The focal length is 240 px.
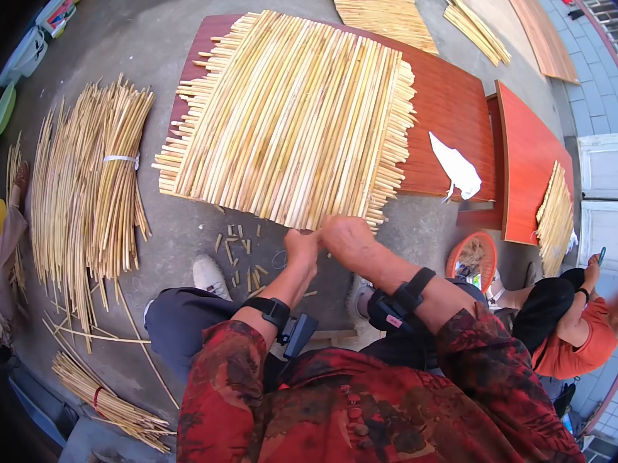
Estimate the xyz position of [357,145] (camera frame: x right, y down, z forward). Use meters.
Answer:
(0.097, -0.176, 0.458)

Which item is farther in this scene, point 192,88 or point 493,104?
point 493,104

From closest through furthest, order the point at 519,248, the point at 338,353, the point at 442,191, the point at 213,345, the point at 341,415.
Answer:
the point at 341,415, the point at 213,345, the point at 338,353, the point at 442,191, the point at 519,248

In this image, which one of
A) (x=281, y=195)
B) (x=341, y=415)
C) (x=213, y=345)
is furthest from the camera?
(x=281, y=195)

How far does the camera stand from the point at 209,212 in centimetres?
61.9

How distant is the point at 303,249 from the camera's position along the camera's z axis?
395 millimetres

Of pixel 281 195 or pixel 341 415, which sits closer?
pixel 341 415

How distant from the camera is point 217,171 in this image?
1.350 ft

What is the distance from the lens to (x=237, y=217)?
0.63 meters

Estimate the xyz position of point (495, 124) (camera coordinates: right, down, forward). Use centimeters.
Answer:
(62.3, -36.7, 55.8)

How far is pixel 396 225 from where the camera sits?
2.376ft

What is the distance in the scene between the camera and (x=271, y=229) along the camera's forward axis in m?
0.66

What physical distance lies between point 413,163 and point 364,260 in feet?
1.02

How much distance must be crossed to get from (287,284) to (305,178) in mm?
205

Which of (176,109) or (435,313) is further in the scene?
(176,109)

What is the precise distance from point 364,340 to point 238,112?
2.520ft

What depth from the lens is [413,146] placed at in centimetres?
50.5

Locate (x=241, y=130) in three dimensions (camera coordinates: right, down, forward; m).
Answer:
(-0.131, -0.192, 0.412)

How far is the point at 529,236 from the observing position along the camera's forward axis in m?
0.55

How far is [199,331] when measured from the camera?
0.25 m

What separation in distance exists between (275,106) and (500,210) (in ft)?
2.34

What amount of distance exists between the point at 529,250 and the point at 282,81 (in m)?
1.42

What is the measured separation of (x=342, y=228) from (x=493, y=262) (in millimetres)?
799
